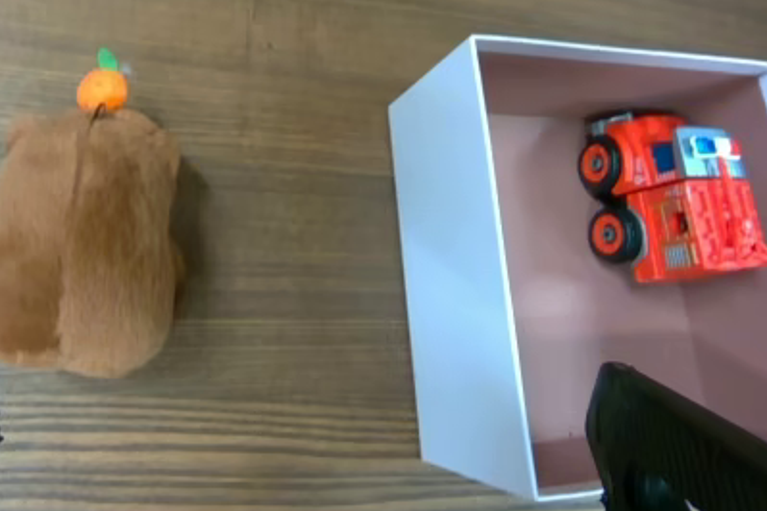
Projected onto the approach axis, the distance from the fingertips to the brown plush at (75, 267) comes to 4.1 inches.
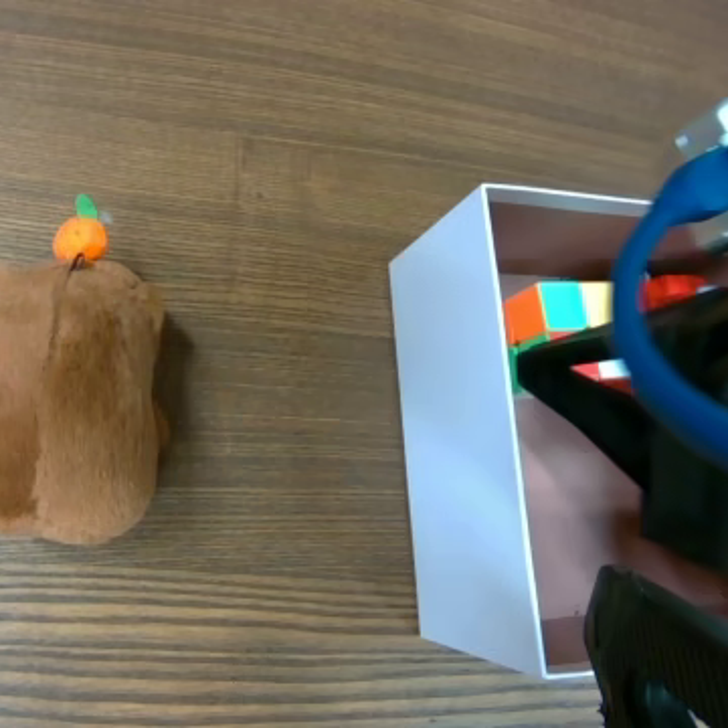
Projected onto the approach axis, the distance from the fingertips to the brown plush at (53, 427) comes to 4.2 inches.
